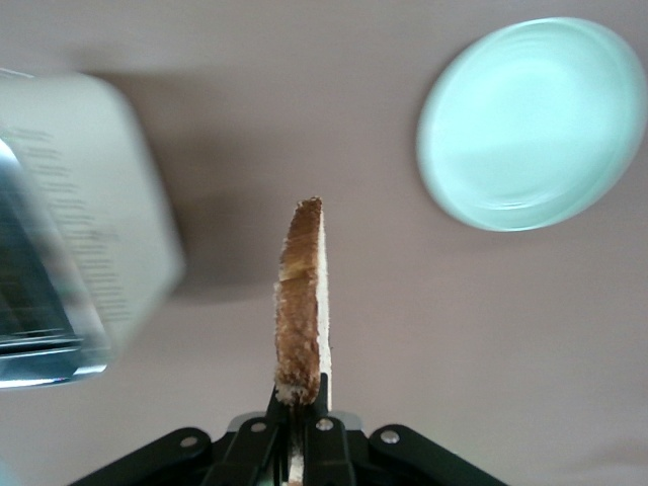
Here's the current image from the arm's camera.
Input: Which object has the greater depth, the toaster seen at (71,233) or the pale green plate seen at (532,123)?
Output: The pale green plate
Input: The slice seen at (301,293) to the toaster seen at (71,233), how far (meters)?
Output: ~0.245 m
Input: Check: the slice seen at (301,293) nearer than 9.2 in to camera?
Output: Yes
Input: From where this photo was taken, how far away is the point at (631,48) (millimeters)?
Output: ~359 mm
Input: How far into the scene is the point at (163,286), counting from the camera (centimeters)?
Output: ~45.0 cm
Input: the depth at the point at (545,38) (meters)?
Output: ~0.349 m
